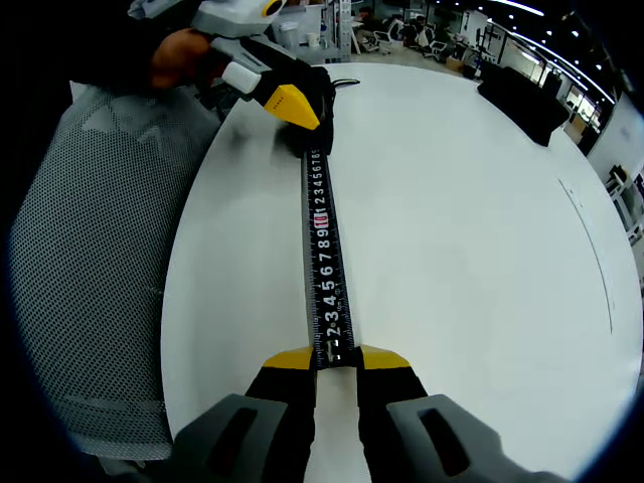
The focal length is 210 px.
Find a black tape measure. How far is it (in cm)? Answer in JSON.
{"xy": [329, 316], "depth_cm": 12.5}
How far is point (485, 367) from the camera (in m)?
0.11
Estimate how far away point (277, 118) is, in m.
0.26
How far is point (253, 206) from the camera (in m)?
0.18
